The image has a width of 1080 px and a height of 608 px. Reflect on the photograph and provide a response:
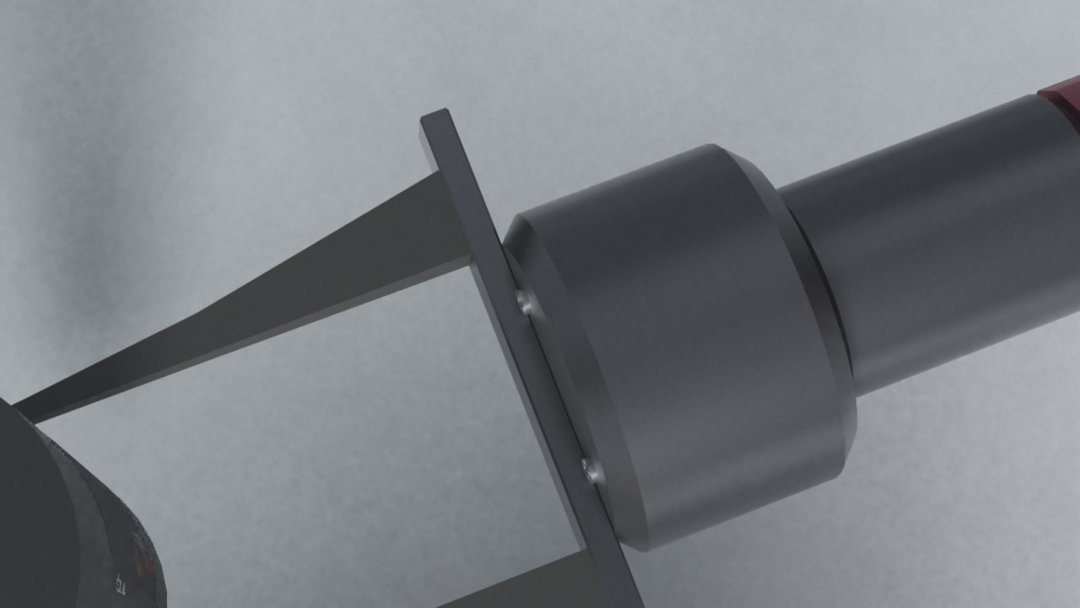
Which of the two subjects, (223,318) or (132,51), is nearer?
(223,318)

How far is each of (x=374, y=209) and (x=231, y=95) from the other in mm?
192

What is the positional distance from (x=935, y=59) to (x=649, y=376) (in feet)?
0.796

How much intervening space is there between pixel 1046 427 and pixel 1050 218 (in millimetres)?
190

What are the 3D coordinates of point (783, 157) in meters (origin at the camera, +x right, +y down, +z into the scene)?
(0.065, -0.039, 0.629)

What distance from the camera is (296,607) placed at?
61.8 cm

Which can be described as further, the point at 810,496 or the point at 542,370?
the point at 810,496

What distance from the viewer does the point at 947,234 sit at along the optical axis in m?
0.440

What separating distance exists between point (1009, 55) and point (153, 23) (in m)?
0.230

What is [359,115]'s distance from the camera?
0.630 meters

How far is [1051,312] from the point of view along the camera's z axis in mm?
453

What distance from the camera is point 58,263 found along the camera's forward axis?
0.626 m

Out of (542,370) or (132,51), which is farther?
(132,51)

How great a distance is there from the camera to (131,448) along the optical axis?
2.040 ft

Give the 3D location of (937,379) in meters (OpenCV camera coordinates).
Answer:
(0.105, 0.020, 0.623)

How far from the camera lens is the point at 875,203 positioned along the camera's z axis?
1.451ft

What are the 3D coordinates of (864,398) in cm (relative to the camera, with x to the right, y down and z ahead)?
(8.6, 2.5, 62.3)

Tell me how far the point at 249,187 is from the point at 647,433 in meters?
0.236

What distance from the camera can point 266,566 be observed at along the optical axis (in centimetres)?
61.9

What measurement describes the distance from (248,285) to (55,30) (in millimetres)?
212

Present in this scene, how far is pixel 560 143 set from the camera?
62.9cm
